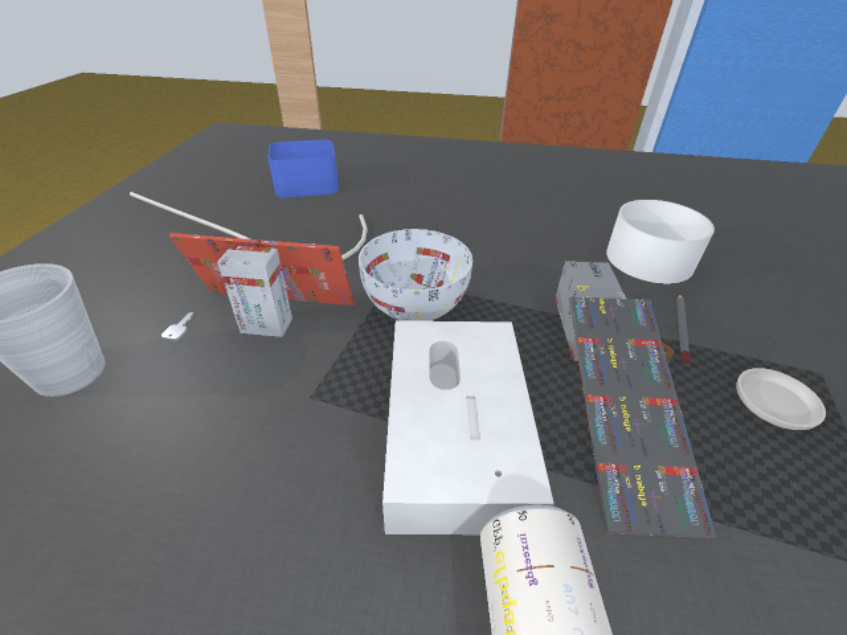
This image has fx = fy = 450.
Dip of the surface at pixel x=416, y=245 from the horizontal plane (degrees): 82 deg
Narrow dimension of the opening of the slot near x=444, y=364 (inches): 1.0 inches
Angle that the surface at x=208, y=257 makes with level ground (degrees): 71 deg
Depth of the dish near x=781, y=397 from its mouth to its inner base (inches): 0.4 inches
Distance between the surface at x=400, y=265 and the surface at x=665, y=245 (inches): 12.7 inches
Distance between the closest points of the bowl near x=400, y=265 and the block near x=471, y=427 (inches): 0.9 inches
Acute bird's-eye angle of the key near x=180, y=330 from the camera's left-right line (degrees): 79 deg
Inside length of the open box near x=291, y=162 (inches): 4.0 inches
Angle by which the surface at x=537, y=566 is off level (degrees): 14 deg
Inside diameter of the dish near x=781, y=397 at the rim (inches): 2.6 inches
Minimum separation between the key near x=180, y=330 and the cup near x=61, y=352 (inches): 2.1 inches
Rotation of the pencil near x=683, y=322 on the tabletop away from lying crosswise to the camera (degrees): 69 deg
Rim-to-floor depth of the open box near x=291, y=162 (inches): 2.4 inches
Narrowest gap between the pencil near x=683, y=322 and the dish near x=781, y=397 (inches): 1.7 inches
